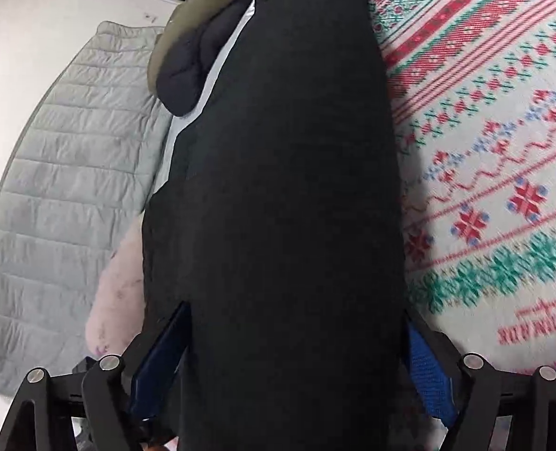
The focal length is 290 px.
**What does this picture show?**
A gripper camera looks down at a black piece of fabric lying on a white bedspread with colourful embroidered-style patterns, with a grey quilted surface to the left.

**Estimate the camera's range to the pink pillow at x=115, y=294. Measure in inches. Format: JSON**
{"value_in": 16.2}

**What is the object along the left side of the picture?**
It is a grey quilted, padded surface that looks like a headboard.

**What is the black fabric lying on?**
The patterned bedspread

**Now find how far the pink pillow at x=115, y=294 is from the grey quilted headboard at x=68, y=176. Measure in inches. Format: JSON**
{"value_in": 25.2}

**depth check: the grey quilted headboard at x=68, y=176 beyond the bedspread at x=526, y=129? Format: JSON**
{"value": true}

